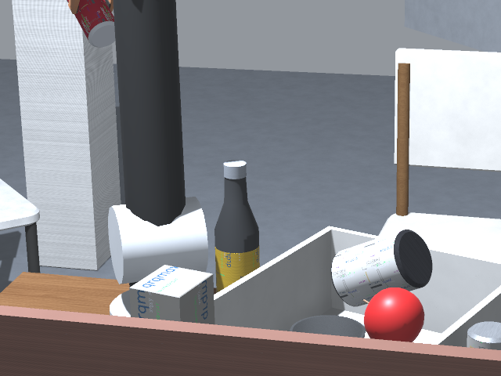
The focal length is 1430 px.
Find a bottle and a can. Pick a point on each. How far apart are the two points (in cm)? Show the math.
Bottle: at (236, 229), depth ~ 189.9 cm
Can: at (381, 266), depth ~ 174.3 cm
Difference in the image plane ~ 18.4 cm
Depth difference = 189.9 - 174.3 = 15.6 cm
Distance = sqrt(difference in the image plane**2 + depth difference**2) = sqrt(18.4**2 + 15.6**2) = 24.1 cm
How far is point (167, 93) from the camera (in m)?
1.838
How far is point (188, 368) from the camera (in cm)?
125.0
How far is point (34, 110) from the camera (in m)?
4.131
